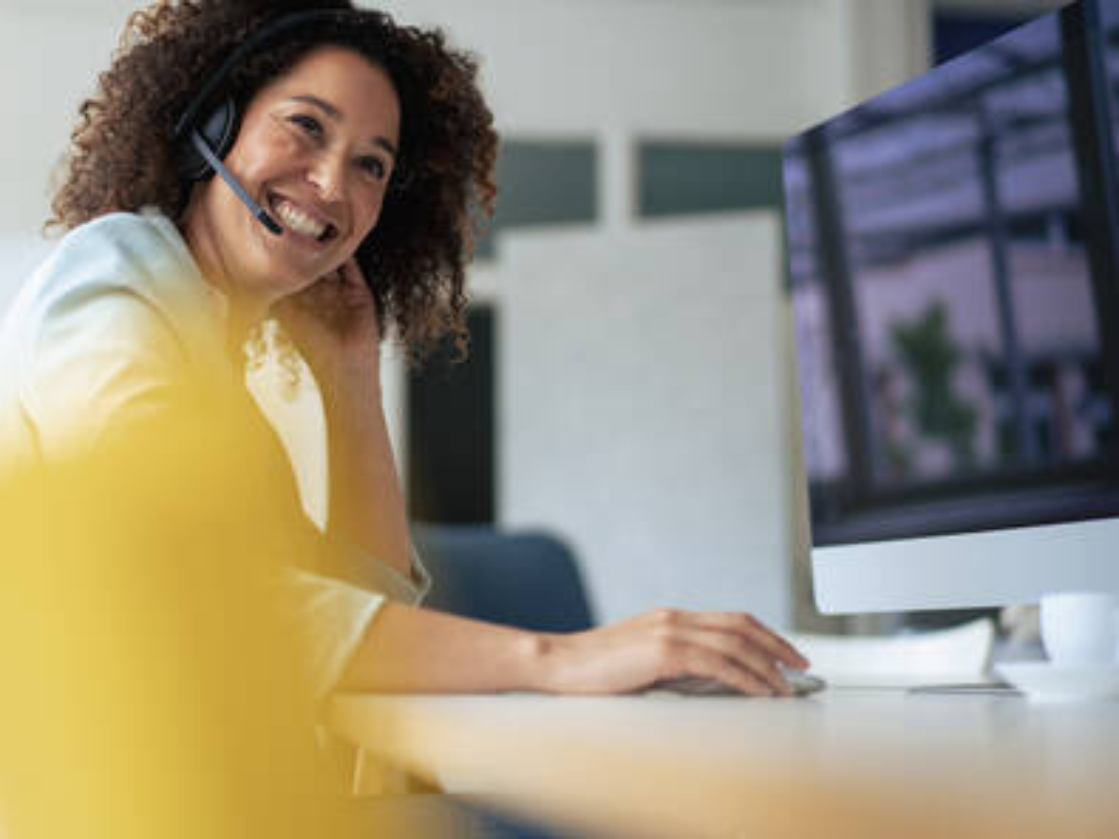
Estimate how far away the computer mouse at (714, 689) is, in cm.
79.7
